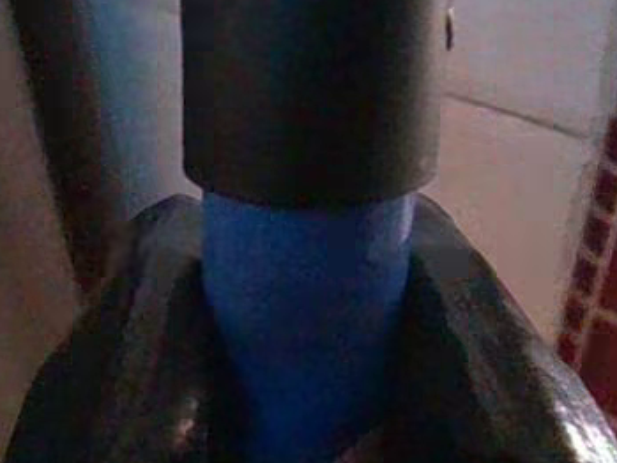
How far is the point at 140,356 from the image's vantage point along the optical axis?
0.061 metres

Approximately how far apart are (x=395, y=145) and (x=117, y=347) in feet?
0.098

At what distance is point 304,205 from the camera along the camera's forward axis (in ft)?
0.201

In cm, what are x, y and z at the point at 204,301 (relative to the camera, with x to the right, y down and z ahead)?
(-1.0, 0.7, 7.0)

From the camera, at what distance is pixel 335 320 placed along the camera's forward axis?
6.7 centimetres

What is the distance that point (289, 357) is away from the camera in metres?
0.068

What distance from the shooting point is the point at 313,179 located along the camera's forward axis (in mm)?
60

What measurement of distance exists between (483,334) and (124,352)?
32 millimetres

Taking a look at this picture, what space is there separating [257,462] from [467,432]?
0.022 metres

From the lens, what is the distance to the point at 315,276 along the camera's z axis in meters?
0.064

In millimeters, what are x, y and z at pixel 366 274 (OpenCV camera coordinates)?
(5, 4, 66)

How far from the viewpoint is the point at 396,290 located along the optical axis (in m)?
0.070

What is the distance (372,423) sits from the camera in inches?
2.95

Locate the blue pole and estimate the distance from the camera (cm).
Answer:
(299, 317), 6.6 cm
